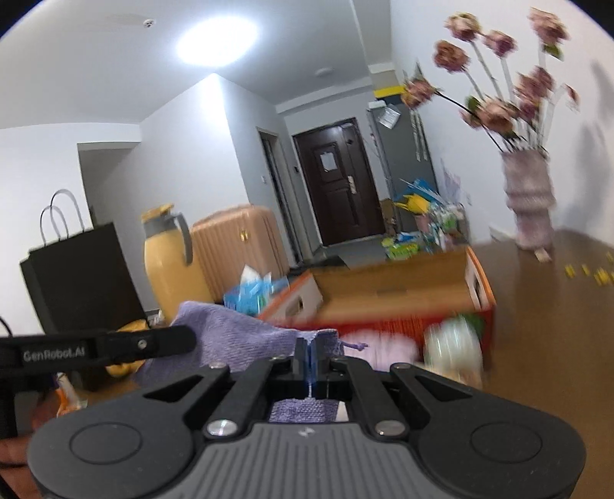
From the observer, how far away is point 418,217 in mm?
2700

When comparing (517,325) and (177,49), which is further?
(177,49)

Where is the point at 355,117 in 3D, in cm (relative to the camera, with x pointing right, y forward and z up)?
(80.6, 427.7, 272.7)

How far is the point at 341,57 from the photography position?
113.47 inches

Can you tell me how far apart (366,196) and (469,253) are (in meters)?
4.524

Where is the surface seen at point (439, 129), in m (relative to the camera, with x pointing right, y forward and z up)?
(1.086, 1.960, 1.230)

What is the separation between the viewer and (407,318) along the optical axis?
320 mm

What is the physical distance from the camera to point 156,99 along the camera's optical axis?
2.616 meters

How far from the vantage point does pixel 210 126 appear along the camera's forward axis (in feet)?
9.064

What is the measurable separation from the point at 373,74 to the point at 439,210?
7.982ft

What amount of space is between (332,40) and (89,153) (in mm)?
3787

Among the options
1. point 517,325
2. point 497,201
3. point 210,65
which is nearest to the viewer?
point 517,325

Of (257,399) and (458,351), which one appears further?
(458,351)

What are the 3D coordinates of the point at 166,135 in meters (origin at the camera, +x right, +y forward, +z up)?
(-1.773, 2.930, 1.770)

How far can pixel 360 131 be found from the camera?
4.344 metres

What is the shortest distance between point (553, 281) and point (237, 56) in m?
3.306

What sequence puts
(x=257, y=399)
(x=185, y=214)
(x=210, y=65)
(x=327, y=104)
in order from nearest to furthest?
(x=257, y=399) → (x=210, y=65) → (x=185, y=214) → (x=327, y=104)

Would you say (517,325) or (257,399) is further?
(517,325)

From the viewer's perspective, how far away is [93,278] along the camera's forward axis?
0.520m

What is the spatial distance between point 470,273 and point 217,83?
3.329m

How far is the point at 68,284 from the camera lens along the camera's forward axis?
452 millimetres

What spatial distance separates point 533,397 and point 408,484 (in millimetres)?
278

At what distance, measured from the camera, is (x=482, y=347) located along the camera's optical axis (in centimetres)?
29.7
